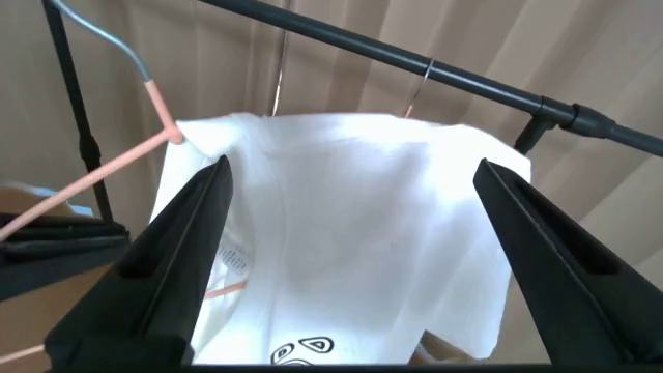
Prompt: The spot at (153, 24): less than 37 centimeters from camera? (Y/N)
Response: N

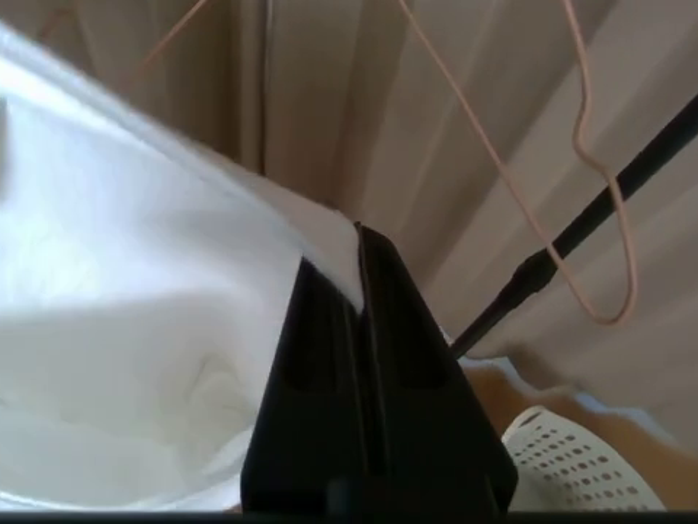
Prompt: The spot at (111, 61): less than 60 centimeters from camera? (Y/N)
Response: N

